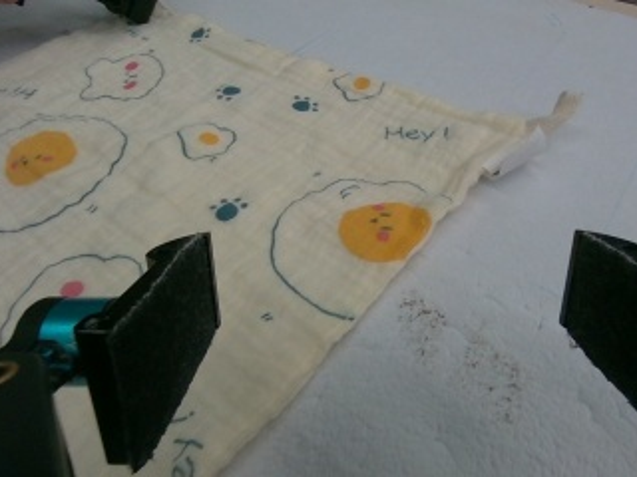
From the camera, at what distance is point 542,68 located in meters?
0.250

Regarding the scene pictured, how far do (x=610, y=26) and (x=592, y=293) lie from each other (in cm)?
28.2

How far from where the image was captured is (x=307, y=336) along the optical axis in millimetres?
152

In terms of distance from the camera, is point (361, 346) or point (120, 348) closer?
point (120, 348)

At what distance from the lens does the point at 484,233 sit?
17.5 cm

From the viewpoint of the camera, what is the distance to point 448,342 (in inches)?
5.76

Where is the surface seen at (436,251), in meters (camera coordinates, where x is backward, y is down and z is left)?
(-0.172, 0.005, -0.048)

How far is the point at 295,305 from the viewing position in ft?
0.528

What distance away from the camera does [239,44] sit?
0.960 ft

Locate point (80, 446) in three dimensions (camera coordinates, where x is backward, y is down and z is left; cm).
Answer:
(-13.5, 6.3, 7.2)

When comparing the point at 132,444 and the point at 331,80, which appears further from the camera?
the point at 331,80

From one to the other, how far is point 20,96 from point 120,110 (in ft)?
0.230

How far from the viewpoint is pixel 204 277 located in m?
0.099

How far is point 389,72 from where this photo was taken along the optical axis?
10.16 inches

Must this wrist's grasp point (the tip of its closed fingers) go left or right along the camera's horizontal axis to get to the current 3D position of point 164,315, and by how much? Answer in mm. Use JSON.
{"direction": "left", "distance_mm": 43}

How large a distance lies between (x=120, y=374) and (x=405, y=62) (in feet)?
0.824

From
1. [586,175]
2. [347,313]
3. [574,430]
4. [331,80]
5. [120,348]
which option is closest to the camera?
[120,348]

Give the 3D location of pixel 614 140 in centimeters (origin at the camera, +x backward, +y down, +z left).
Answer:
(-20.6, -4.9, -14.8)

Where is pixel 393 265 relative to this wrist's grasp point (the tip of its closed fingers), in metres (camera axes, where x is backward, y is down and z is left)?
(-0.056, 0.004, -0.014)

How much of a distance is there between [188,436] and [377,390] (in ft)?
0.197

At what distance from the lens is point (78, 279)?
0.177 m

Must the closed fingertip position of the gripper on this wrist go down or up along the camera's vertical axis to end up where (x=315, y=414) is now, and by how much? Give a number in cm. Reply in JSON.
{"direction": "down", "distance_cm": 4.9}

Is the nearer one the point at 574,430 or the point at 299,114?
the point at 574,430

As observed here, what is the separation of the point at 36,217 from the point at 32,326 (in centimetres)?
15.1

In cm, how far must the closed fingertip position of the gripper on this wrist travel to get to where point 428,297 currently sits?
5.5

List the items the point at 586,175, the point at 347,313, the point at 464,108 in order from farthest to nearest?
1. the point at 464,108
2. the point at 586,175
3. the point at 347,313
